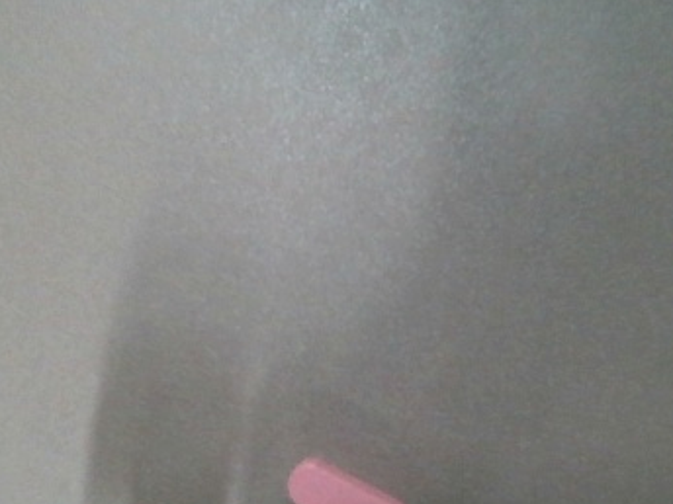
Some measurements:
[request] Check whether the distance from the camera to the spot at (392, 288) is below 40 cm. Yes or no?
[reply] yes
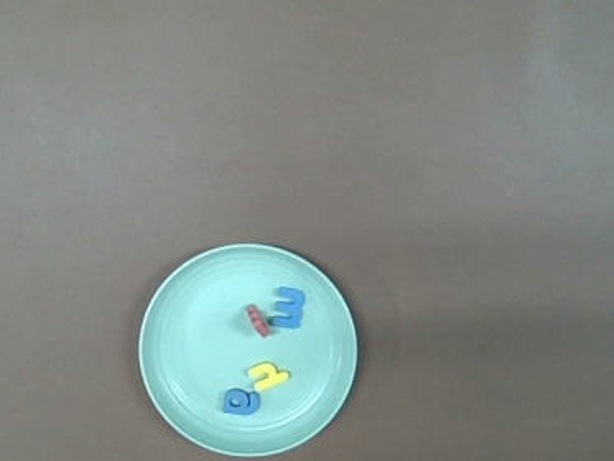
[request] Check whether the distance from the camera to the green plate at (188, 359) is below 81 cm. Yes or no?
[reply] yes
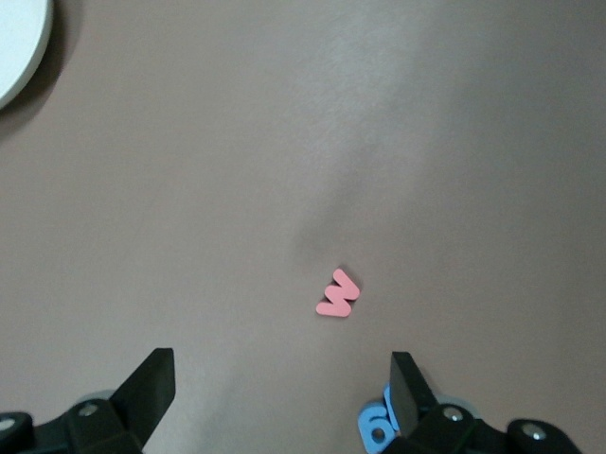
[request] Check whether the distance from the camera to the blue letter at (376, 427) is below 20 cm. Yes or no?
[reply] no
